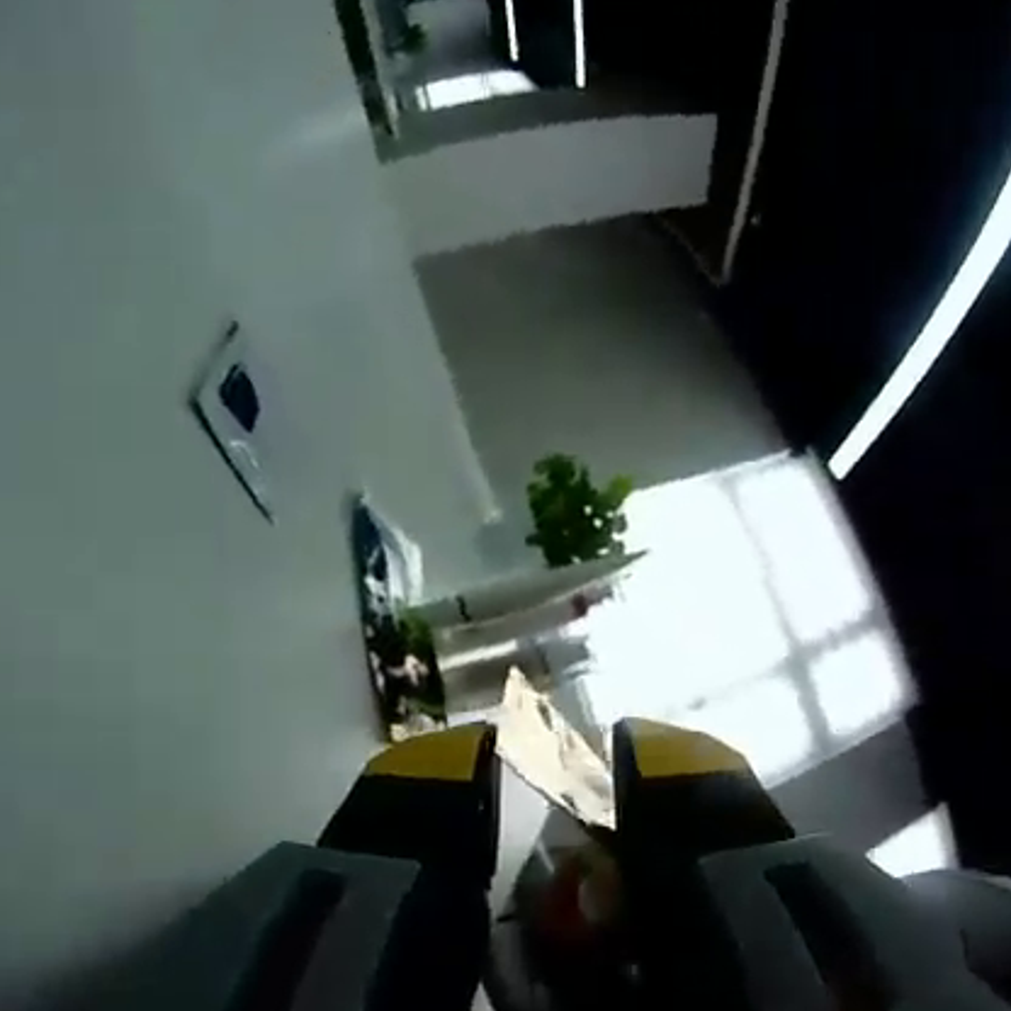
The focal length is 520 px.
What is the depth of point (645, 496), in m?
2.724
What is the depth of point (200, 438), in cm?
14.4
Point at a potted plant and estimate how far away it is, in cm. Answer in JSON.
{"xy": [582, 521], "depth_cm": 116.6}
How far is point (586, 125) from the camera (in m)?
2.254
